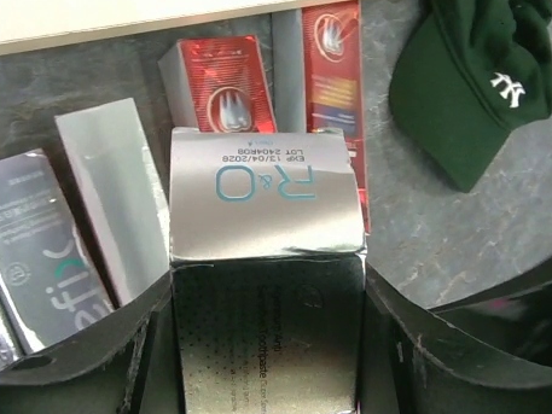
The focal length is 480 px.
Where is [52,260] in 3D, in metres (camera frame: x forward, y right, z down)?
(0.242, -0.115, 0.027)

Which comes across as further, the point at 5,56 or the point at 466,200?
the point at 466,200

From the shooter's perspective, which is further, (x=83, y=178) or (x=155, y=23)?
(x=155, y=23)

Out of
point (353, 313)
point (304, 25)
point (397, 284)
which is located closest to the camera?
point (353, 313)

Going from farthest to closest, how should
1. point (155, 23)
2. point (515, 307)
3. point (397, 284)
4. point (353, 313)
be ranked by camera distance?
point (397, 284)
point (155, 23)
point (515, 307)
point (353, 313)

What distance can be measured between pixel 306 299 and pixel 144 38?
0.26 m

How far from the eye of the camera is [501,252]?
19.74 inches

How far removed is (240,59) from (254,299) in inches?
8.84

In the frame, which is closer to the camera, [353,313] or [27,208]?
[353,313]

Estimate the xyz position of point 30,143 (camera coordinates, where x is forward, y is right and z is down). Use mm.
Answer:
(275, -143, -37)

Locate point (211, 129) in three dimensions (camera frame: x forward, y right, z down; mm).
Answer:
(294, -39, -48)

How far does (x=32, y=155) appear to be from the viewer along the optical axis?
0.24 meters

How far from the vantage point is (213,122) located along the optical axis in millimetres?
295

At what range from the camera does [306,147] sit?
0.13 m

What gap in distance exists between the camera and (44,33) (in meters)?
0.22

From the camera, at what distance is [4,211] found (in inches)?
9.14

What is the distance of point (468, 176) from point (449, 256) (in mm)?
78

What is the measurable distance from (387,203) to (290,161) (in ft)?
1.01

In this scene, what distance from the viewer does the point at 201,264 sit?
0.363 feet

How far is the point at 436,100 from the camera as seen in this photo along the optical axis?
0.42 metres

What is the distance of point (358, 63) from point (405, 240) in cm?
16.4

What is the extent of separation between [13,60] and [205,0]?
0.12m

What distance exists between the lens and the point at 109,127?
0.790 ft
